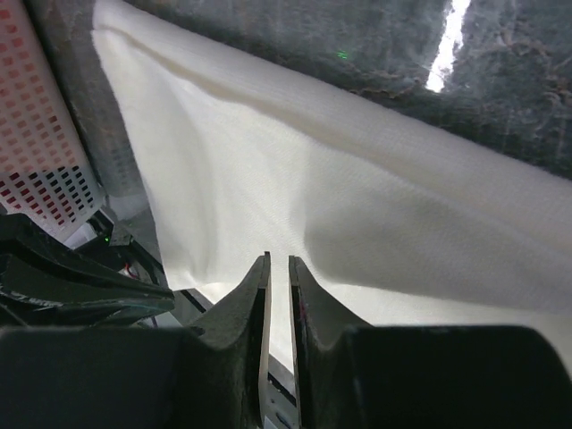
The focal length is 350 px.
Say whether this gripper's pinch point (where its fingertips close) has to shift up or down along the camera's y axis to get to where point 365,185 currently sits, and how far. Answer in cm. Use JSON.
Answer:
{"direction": "up", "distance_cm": 3.1}

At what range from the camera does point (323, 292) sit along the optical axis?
10.1 centimetres

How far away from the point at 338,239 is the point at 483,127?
0.069 metres

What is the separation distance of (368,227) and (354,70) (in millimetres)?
54

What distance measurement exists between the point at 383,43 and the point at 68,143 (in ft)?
1.215

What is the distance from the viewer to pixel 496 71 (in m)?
0.082

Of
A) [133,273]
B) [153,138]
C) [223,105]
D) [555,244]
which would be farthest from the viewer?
[133,273]

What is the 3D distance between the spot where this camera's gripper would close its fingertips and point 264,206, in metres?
0.034

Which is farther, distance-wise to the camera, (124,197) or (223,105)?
(124,197)

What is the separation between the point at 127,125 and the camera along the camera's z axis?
199 millimetres

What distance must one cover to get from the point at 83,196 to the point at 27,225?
0.736 ft

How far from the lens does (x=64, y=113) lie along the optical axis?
0.348m

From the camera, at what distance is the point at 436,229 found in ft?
0.354

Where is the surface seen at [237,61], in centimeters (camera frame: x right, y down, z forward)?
(-1.8, -5.9, 13.3)

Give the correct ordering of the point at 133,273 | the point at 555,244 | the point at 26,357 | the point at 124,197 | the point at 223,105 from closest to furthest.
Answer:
the point at 26,357 → the point at 555,244 → the point at 223,105 → the point at 124,197 → the point at 133,273

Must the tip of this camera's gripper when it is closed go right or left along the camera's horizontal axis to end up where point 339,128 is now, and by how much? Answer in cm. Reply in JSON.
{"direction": "right", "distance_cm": 2.0}

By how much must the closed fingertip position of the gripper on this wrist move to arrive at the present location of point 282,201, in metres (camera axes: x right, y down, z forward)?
(0.001, -0.027, 0.009)

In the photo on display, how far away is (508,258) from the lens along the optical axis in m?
0.098

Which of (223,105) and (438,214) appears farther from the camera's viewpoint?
(223,105)

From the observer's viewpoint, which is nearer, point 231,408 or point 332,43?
point 231,408

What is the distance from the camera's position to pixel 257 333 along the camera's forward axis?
0.297ft

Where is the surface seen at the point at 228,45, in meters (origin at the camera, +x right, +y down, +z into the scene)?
(-0.023, -0.070, 0.142)

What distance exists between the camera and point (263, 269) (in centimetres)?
12.6

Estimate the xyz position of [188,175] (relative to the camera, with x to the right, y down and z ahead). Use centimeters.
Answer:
(-5.5, -2.3, 20.0)

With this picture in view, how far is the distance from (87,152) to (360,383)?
44.8cm

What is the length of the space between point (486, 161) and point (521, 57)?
0.086 ft

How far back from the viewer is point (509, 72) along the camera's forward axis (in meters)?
0.080
